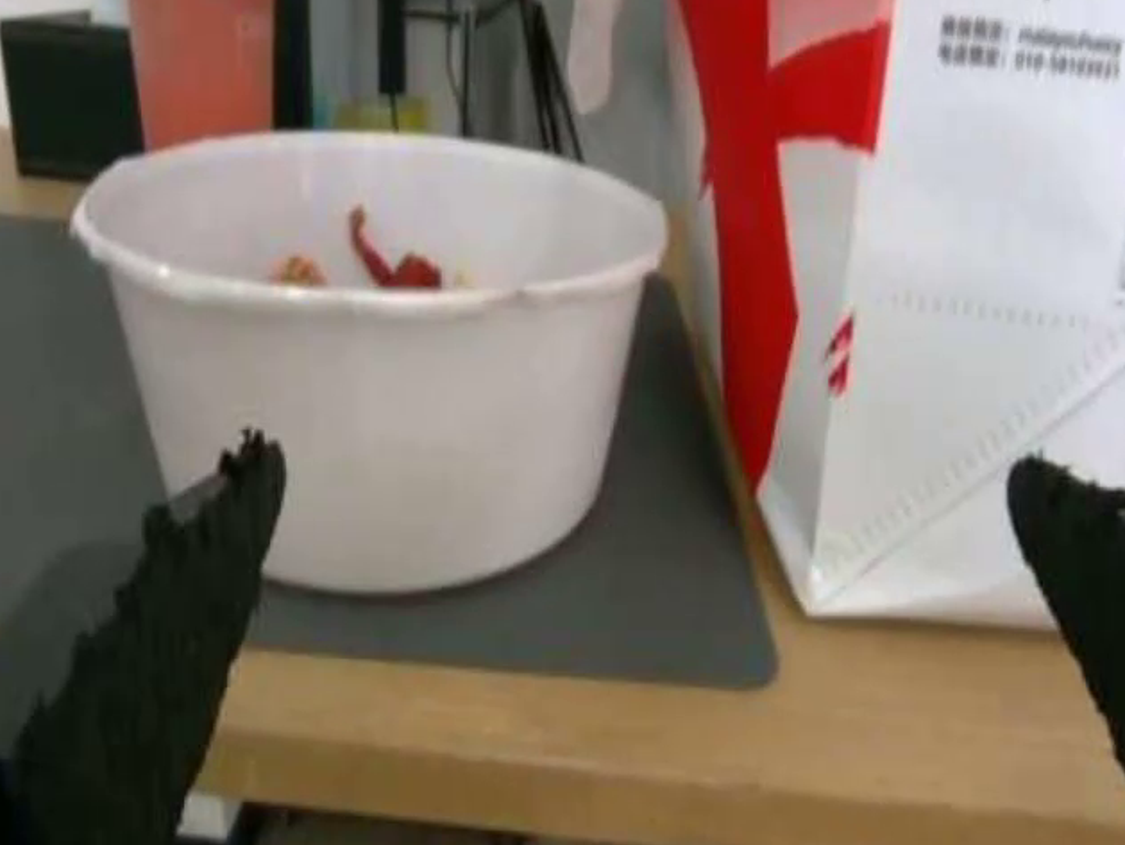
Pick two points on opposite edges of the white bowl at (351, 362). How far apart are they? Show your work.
Real span ≈ 17.7 cm
Edges: (131, 357), (623, 369)
Span in pixels = √((623 - 131)² + (369 - 357)²) = 492 px
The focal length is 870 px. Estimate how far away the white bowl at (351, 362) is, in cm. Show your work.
Distance from the camera = focal length · real span / span in pixels = 870 · 17.7 / 492 = 31.3 cm
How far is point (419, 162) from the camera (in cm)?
46.2
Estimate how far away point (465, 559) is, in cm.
32.2
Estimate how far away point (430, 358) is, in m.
0.278
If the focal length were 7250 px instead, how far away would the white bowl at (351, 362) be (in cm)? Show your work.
Distance from the camera = focal length · real span / span in pixels = 7250 · 17.7 / 492 = 260.8 cm
